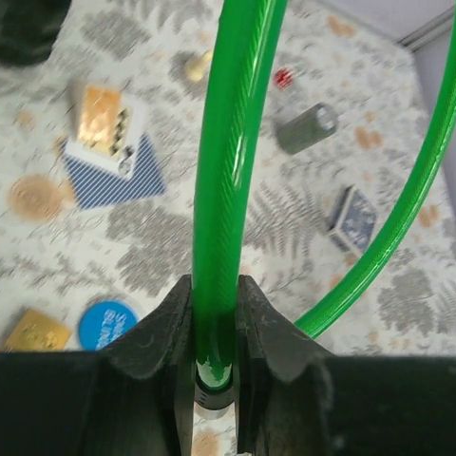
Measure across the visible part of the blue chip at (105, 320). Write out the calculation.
Physical size ≈ 4.4 cm
Opposite edges: (79, 338), (127, 307)
Apparent size = √((127 − 79)² + (338 − 307)²) = 57 px
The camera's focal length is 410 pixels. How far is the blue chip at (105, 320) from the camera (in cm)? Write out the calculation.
Distance = focal length × physical size / apparent size = 410 × 4.4 / 57 = 31.6 cm
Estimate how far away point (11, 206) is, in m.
0.31
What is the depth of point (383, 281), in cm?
57.5
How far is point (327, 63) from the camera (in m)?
0.63
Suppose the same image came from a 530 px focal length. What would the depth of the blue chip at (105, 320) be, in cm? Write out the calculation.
Distance = focal length × physical size / apparent size = 530 × 4.4 / 57 = 40.9 cm
